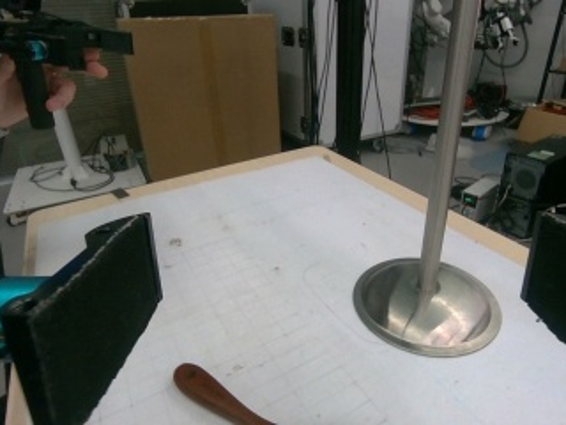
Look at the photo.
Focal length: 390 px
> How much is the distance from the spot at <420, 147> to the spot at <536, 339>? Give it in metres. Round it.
About 2.54 metres.
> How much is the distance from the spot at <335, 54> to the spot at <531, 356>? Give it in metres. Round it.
About 1.67 metres.
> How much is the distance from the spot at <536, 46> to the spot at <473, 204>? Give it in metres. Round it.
About 2.01 metres.
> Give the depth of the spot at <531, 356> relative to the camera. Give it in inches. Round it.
About 13 inches.
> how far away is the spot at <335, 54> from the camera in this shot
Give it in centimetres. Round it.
About 176 centimetres.
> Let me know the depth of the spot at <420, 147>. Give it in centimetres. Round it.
About 270 centimetres.
